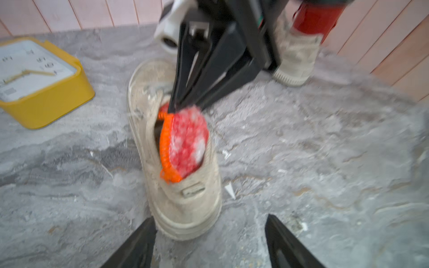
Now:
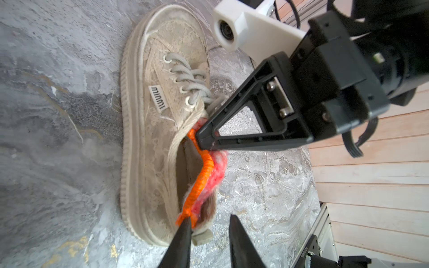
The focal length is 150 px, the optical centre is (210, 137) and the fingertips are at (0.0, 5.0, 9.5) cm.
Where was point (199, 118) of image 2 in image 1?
[163, 101]
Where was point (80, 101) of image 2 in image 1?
[107, 153]
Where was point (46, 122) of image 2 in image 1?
[89, 173]
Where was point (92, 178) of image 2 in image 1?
[123, 200]
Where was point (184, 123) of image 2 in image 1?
[151, 111]
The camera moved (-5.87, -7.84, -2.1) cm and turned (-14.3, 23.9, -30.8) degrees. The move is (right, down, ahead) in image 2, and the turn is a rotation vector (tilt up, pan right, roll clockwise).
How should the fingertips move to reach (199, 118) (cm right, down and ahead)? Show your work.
Match in image 1: (163, 101)
Lens distortion: small
With the camera's turn undone = (163, 101) rotated by (14.3, -23.9, 30.8) degrees = (120, -4)
Disparity in y = -4 − 118 = -122 px
Pixels from centre = -4 − 137 = -141 px
Depth = (focal length × move down − pixels from centre × move ahead) ÷ disparity = (150 × (-7.84) − (-141) × (-2.1)) ÷ (-122) = (-1176 − 296.1) ÷ (-122) = -1472.1 ÷ (-122) = 12.1 cm
Right of the camera = (x − centre x) × depth ÷ focal length = (199 − 210) × 12.1 ÷ 150 = -0.9 cm
Down from the camera = (y − centre y) × depth ÷ focal length = (118 − 137) × 12.1 ÷ 150 = -1.5 cm
From the fingertips = (right, down, depth) − fingertips = (-0.9, -1.5, 12.1) − (0.0, 5.0, 9.5) = (-0.9, -6.5, 2.6) cm
Between the fingers? no
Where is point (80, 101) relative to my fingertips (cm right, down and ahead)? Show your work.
Match in image 1: (107, 153)
Lens distortion: small
With the camera's turn undone = (107, 153) rotated by (14.3, -23.9, 30.8) degrees = (-20, -2)
Disparity in y = -2 − 101 = -103 px
Pixels from centre = -2 − 137 = -139 px
Depth = (focal length × move down − pixels from centre × move ahead) ÷ disparity = (150 × (-7.84) − (-139) × (-2.1)) ÷ (-103) = (-1176 − 291.9) ÷ (-103) = -1467.9 ÷ (-103) = 14.3 cm
Right of the camera ≈ -12.4 cm
Down from the camera ≈ -3.2 cm
From the fingertips = (right, down, depth) − fingertips = (-12.4, -3.2, 14.3) − (0.0, 5.0, 9.5) = (-12.4, -8.2, 4.8) cm
Between the fingers? no
